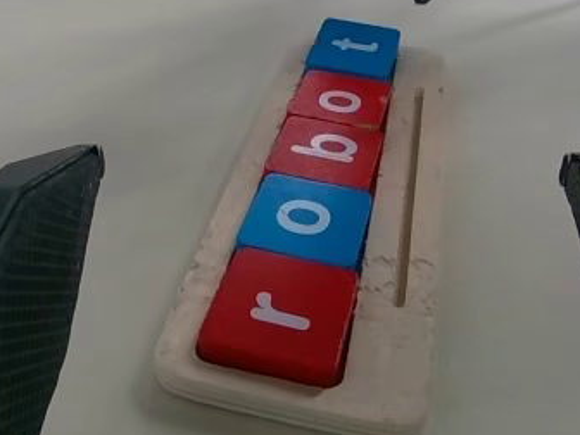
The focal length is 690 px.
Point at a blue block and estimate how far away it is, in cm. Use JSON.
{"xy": [299, 218], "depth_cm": 19.7}
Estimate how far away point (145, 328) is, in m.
0.183
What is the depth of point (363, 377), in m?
0.161
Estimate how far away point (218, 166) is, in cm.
24.3
